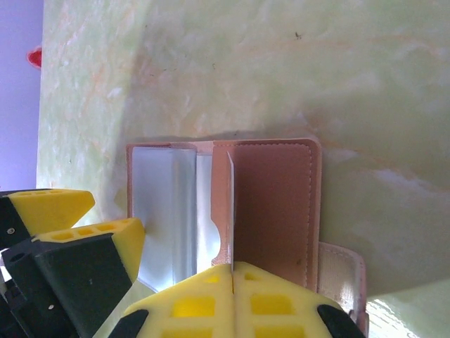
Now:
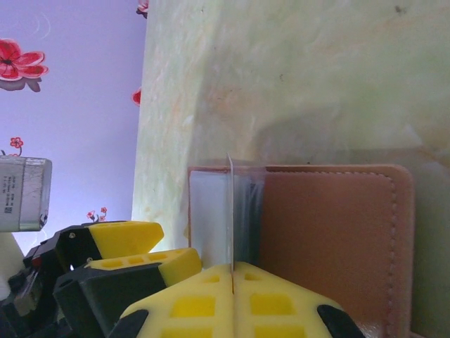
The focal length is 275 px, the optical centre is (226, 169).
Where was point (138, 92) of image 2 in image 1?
[37, 52]
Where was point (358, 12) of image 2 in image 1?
[273, 29]
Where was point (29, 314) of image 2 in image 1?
out of view
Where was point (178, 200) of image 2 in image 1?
[106, 170]
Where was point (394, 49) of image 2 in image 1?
[294, 61]
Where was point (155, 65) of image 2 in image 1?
[63, 25]
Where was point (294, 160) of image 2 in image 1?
[224, 132]
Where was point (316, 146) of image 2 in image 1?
[241, 123]
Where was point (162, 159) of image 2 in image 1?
[81, 129]
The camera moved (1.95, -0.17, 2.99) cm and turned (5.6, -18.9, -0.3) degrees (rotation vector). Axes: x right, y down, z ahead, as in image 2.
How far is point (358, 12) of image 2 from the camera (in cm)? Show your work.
Match in image 1: (273, 29)
Lens distortion: small
Without the rotation = (273, 29) rotated by (-5.6, 18.9, 0.3) degrees = (372, 48)
Disparity in y = 48 − 12 = 36 px
Pixels from centre = 48 − 169 = -121 px
Depth = (focal length × move down − pixels from centre × move ahead) ÷ disparity = (275 × (-0.17) − (-121) × 2.99) ÷ 36 = (-46.75 − (-361.79)) ÷ 36 = 315.04 ÷ 36 = 8.8 cm
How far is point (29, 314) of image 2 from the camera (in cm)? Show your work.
Match in image 1: out of view, so can't triangulate
Depth by eye ≈ 13.8 cm
